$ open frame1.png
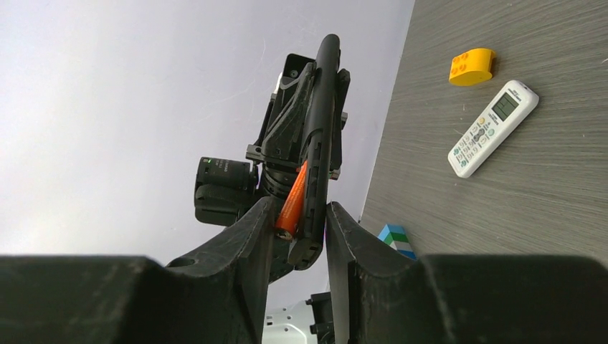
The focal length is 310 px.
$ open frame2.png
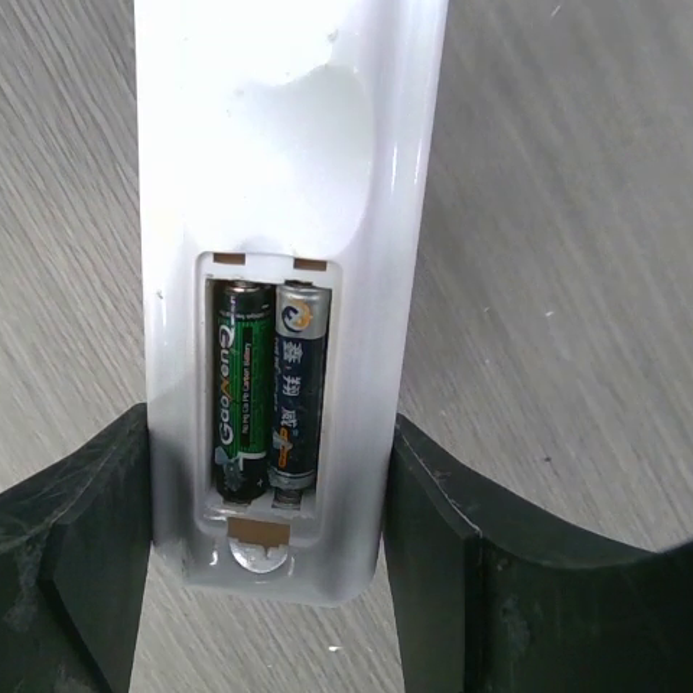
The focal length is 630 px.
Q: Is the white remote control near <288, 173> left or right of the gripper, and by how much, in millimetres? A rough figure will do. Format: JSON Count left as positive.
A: {"left_mm": -4}
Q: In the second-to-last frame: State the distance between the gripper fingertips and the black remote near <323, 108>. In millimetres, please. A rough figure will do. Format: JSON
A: {"answer_mm": 57}
